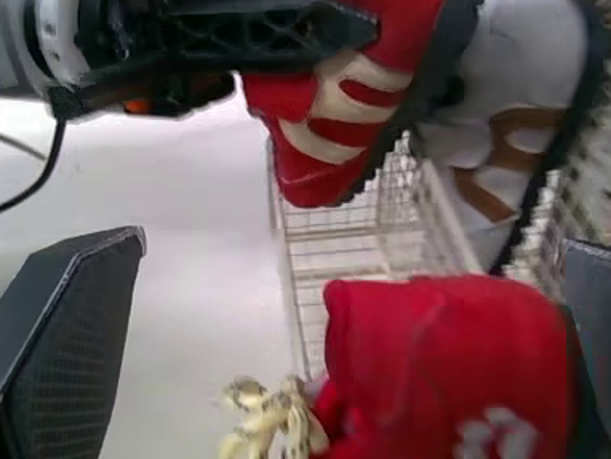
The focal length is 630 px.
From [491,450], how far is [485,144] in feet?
0.488

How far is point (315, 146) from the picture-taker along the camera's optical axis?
0.227m

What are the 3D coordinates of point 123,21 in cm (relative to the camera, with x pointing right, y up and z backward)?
(-6.1, 7.0, -21.0)

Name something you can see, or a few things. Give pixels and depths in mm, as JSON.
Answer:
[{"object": "standing red shoe", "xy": [437, 389], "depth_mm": 154}]

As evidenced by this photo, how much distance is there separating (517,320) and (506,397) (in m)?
0.020

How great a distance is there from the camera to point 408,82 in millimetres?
205

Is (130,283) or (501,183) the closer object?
(130,283)

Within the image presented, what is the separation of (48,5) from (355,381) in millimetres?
162

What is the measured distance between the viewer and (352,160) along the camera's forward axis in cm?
23.4

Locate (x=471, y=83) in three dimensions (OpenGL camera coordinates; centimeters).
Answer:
(6.6, 5.8, -24.8)

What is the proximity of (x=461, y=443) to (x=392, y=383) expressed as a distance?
0.91 inches

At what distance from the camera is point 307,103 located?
21.2 cm

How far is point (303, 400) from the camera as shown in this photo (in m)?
0.173

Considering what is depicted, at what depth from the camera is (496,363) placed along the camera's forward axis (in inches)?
6.06

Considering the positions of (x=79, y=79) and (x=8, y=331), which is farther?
(x=79, y=79)

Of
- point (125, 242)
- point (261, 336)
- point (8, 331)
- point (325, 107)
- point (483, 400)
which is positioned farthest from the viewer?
point (261, 336)

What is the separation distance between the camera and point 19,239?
15.80 inches

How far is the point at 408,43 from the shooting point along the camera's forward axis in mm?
194
